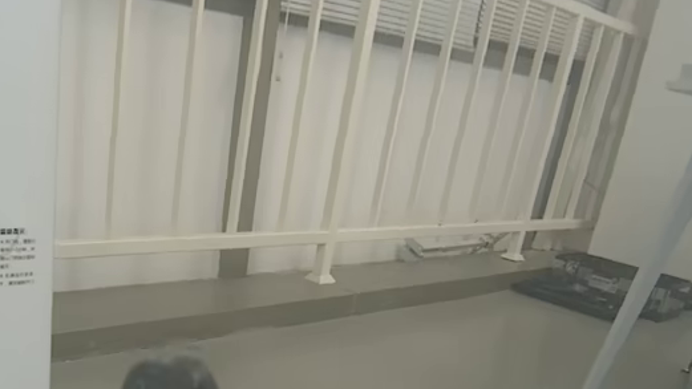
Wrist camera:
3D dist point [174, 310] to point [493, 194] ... 1.09 m
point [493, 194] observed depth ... 2.13 m
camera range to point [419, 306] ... 1.88 m
